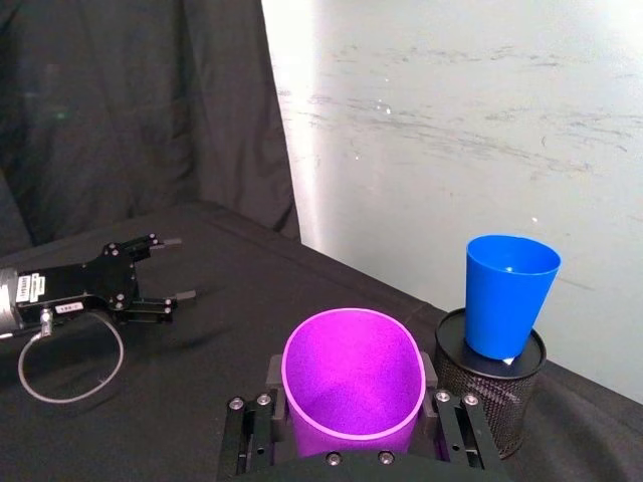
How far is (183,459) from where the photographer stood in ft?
1.107

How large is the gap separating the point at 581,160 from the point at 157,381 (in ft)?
2.078

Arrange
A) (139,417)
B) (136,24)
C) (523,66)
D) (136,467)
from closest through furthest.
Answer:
(136,467)
(139,417)
(523,66)
(136,24)

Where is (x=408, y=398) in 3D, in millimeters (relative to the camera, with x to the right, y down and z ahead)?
(34, 62, 155)

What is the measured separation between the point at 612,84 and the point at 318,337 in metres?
0.575

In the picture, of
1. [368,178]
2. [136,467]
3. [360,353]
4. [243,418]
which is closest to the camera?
[243,418]

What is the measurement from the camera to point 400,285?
95.2 centimetres

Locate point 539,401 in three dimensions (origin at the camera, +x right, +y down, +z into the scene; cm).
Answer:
(21.0, 15.4, 37.8)

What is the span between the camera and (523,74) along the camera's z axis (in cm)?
59.0

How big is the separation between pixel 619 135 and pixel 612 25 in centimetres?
13.8

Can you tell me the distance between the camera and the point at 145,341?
18.68 inches

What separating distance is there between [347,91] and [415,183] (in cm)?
25.5

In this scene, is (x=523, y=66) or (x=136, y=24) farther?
(x=136, y=24)

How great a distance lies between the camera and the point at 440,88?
69.7 cm

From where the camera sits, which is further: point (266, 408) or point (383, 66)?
point (383, 66)

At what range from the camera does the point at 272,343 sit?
0.466m

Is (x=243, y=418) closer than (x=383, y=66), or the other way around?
(x=243, y=418)

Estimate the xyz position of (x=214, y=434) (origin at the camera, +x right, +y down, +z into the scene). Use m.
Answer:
(-0.097, 0.176, 0.359)

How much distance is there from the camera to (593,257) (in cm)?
60.4

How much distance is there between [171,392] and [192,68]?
658 mm

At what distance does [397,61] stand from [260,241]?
425 millimetres

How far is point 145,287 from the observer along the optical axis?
582 mm

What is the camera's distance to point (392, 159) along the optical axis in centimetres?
83.4
